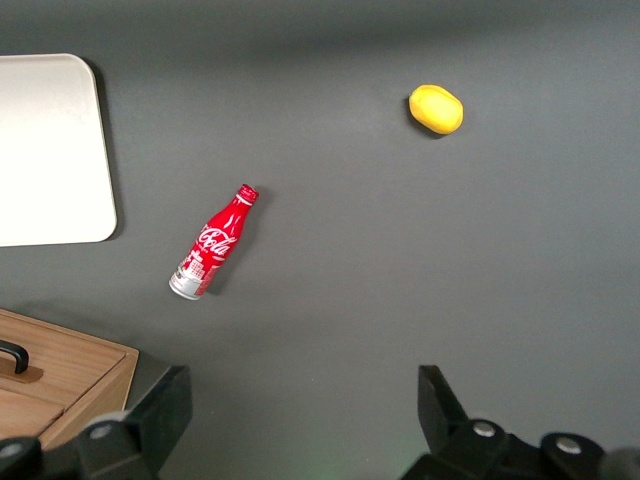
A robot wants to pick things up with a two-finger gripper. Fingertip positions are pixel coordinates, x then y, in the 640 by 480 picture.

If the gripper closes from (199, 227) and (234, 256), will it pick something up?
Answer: Yes

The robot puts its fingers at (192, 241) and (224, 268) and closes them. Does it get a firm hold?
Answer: Yes

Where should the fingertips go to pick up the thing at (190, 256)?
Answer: [[196, 227], [238, 254]]

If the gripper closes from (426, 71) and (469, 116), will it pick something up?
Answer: No

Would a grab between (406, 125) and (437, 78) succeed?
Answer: Yes

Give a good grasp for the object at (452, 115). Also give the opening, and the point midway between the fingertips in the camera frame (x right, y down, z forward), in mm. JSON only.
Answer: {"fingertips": [[419, 132], [447, 87]], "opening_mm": 74, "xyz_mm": [158, -189, 558]}

